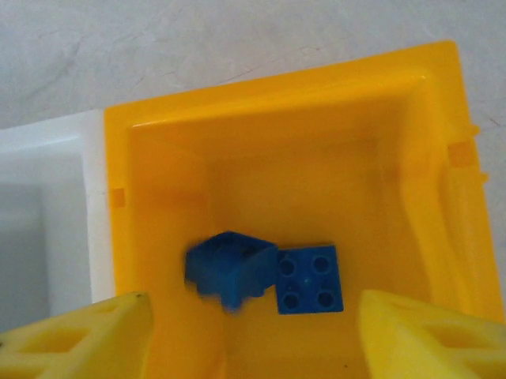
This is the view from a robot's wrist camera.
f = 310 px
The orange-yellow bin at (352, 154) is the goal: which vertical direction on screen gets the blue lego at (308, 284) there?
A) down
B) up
B
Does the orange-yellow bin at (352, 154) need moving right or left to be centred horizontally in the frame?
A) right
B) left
B
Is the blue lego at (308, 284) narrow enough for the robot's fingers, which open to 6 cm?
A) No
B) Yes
B
